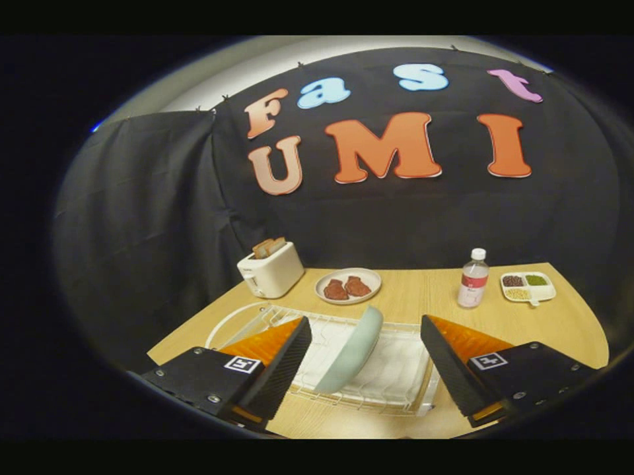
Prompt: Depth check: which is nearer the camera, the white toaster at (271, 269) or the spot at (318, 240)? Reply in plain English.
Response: Comparing the white toaster at (271, 269) and the spot at (318, 240), the smaller distance from the camera belongs to the white toaster at (271, 269).

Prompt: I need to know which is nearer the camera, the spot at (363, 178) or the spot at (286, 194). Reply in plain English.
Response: Of the spot at (363, 178) and the spot at (286, 194), the shallower in depth is the spot at (363, 178).

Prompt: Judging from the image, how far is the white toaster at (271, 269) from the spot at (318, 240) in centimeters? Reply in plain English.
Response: As the crow flies, the white toaster at (271, 269) to the spot at (318, 240) is 23.7 centimetres.

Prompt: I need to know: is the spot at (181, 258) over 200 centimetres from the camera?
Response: no

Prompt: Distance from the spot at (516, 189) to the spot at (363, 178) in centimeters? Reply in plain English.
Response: Measured point to point, the spot at (363, 178) and the spot at (516, 189) are 46.9 centimetres apart.

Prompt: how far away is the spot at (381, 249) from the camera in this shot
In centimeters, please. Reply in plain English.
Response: From the viewpoint of this photo, the spot at (381, 249) is 68.2 centimetres away.

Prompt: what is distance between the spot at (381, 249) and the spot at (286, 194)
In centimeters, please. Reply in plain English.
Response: Measured point to point, the spot at (381, 249) and the spot at (286, 194) are 39.8 centimetres apart.

